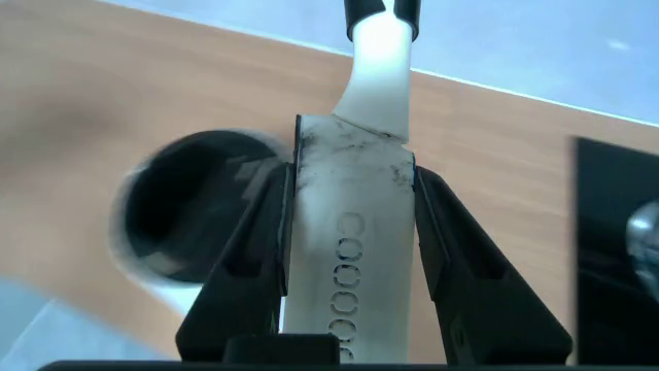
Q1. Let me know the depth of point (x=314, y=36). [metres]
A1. 0.65 metres.

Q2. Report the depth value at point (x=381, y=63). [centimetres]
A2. 14 centimetres.

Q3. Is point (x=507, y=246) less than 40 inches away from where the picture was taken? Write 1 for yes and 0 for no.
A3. 1

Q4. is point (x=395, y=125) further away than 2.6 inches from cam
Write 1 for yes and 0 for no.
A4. 1

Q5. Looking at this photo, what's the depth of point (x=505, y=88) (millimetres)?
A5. 580 millimetres.

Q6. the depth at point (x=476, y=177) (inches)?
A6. 21 inches.

